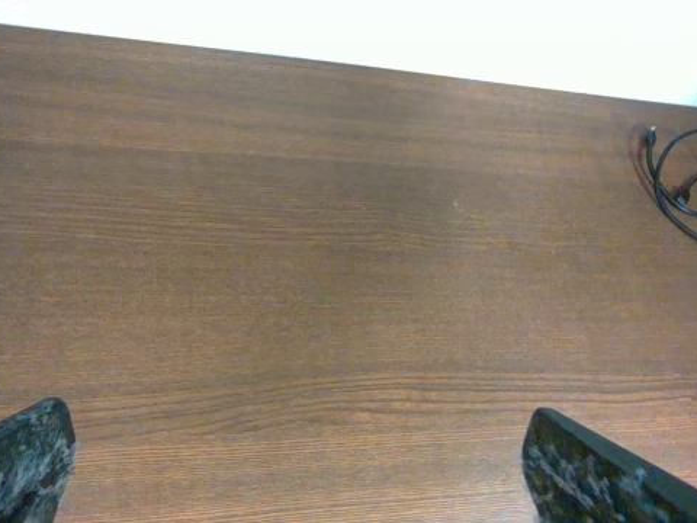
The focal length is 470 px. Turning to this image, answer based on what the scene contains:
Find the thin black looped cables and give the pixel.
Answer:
[690, 214]

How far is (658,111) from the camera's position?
0.731 m

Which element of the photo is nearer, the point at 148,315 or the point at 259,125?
the point at 148,315

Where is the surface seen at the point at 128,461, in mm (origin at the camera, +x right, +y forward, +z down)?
(-170, 349, 154)

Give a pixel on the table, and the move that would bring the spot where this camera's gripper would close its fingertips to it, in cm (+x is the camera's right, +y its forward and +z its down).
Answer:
[278,218], offset (-6.3, 37.7, -7.7)

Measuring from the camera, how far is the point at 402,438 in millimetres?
421

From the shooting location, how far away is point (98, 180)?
1.413ft

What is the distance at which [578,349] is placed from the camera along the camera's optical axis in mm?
516

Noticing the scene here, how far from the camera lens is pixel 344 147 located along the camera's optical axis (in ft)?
1.750

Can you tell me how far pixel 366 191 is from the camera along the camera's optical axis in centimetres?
51.8

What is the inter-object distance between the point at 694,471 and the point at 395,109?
495 millimetres

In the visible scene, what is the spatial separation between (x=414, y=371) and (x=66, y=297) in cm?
31.8

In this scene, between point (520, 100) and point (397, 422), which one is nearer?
point (397, 422)

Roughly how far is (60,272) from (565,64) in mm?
650

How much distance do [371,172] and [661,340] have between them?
0.375m

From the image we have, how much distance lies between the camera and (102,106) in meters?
0.463

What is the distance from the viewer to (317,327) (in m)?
0.438

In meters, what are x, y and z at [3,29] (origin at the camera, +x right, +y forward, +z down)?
(-0.364, 0.464, -0.245)

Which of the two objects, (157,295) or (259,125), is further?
(259,125)
